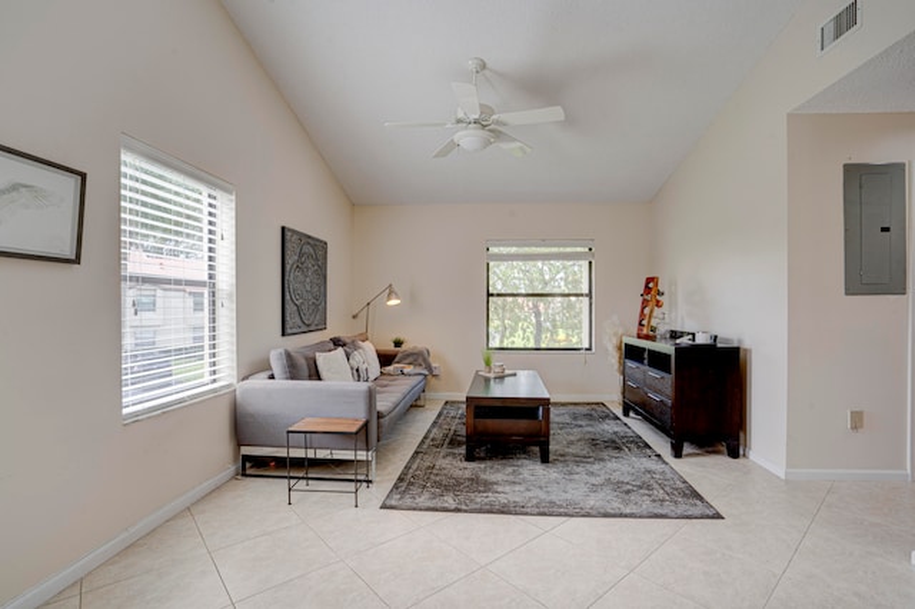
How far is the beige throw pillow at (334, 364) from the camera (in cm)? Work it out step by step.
Opposite edges: (316, 364), (349, 364)
Physical span ≈ 28.1 cm
Apparent span = 349 - 316 = 33 px
Focal length ≈ 440 px
Distance = focal length * physical span / apparent span = 440 * 28.1 / 33 = 374.7 cm
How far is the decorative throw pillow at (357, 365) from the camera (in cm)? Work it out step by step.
Opposite edges: (355, 348), (365, 381)
Physical span ≈ 33.4 cm
Apparent span = sqrt((365 - 355)^2 + (381 - 348)^2) = 34 px
Distance = focal length * physical span / apparent span = 440 * 33.4 / 34 = 432.2 cm
